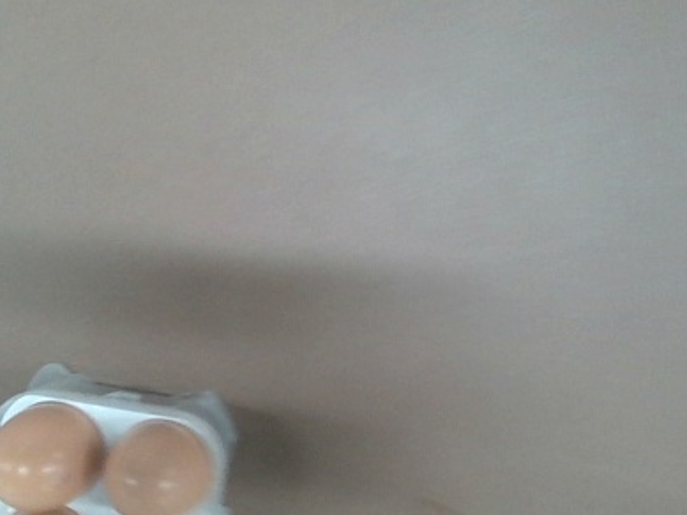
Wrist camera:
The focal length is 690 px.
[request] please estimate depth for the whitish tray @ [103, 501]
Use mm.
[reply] 275 mm.
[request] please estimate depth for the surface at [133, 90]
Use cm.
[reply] 29.9 cm.
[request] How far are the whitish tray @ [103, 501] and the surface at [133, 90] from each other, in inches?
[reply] 7.0 in.
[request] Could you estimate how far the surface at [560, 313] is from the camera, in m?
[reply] 0.304 m.
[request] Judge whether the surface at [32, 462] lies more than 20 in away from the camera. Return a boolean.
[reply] False
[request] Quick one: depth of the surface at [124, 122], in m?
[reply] 0.300 m.
